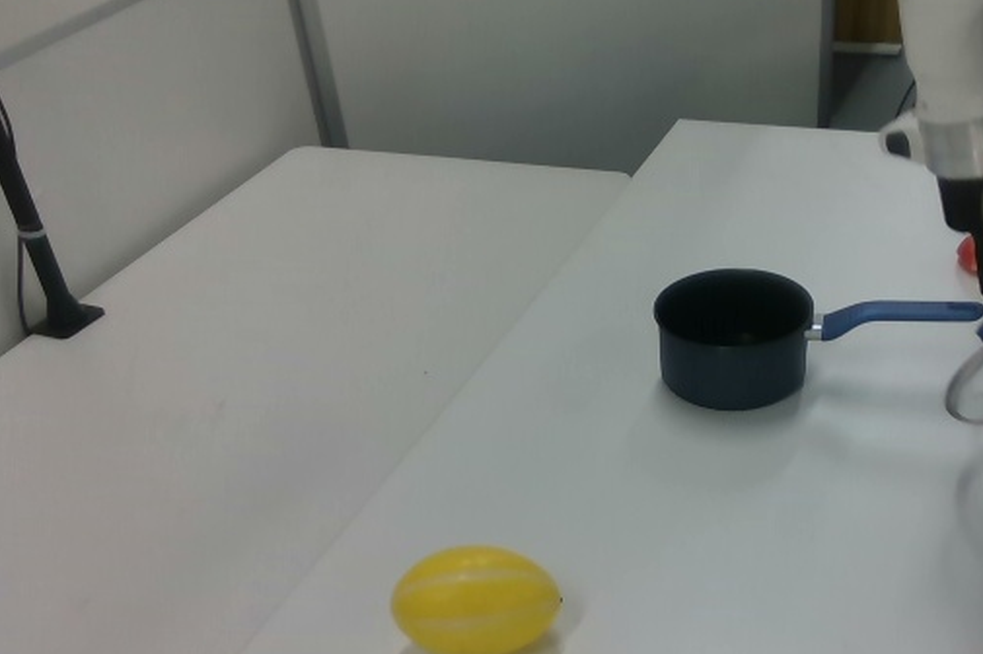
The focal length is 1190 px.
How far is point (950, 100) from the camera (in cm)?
90.7
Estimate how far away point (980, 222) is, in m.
0.967
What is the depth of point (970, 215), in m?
0.966
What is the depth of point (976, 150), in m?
0.922
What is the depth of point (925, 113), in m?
0.931
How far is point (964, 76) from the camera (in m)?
0.890
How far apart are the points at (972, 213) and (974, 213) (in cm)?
0.2
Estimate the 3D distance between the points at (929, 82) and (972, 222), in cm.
12.5
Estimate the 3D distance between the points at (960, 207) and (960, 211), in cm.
0.4
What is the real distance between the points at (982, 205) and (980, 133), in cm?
6.6
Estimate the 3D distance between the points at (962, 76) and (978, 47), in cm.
2.4
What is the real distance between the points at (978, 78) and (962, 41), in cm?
3.3
